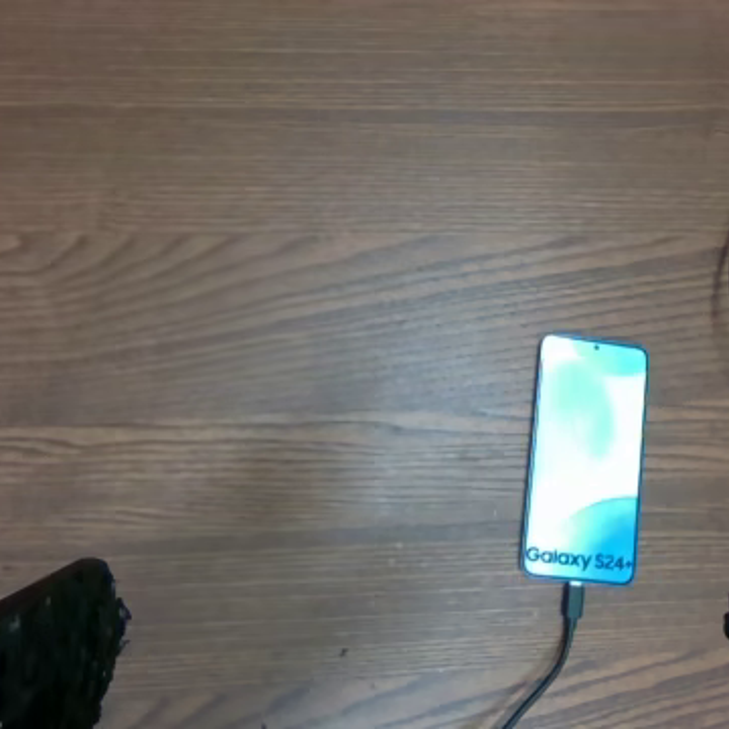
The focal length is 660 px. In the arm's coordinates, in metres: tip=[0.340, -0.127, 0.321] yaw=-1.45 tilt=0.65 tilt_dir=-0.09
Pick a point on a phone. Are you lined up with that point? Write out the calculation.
Phone: at (590, 397)
Going straight down, the gripper lands at: (357, 509)
Error right in the image ≈ 0.151 m
Error up in the image ≈ 0.074 m
Image right, in the arm's axes = (cos(yaw), sin(yaw)) = (cos(-1.45), sin(-1.45)) = (0.121, -0.993)
Image up, in the arm's axes = (-sin(yaw), cos(yaw)) = (0.993, 0.121)
Move = error right × image right + error up × image up = 0.151 × (0.121, -0.993) + 0.074 × (0.993, 0.121) = (0.092, -0.141) m
New position = tip + move = (0.340, -0.127) + (0.092, -0.141) = (0.432, -0.268) m
Length of the move = √(0.092² + (-0.141)²) = 0.168 m
Lined up (within 0.02 m)? 0.168 ≥ 0.02, so no
